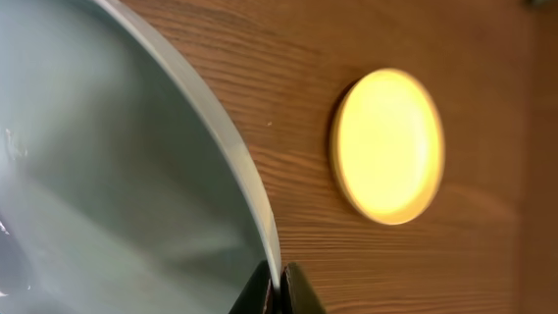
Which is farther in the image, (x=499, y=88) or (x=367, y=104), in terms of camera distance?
(x=499, y=88)

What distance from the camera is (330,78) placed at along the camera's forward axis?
36.6 centimetres

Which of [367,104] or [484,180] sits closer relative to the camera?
[367,104]

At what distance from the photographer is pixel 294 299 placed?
0.068 metres

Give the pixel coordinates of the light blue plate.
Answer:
[114, 183]

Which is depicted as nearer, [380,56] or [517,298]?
[380,56]

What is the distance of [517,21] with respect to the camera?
58.7 centimetres

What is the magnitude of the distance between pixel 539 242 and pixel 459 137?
259 mm

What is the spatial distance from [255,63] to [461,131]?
358mm

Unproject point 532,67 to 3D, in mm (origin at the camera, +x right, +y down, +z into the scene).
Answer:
(478, -170, 600)

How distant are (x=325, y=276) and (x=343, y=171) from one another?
12.0 centimetres

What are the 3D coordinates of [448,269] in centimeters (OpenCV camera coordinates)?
(25.5, 16.9, 47.2)

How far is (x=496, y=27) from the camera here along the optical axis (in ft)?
1.810

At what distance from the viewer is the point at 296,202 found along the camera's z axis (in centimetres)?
33.9

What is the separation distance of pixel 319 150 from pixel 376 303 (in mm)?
210

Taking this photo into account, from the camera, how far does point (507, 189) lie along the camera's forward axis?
562mm

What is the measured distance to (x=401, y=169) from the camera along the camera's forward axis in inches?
16.40

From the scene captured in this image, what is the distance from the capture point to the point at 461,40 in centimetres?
49.8
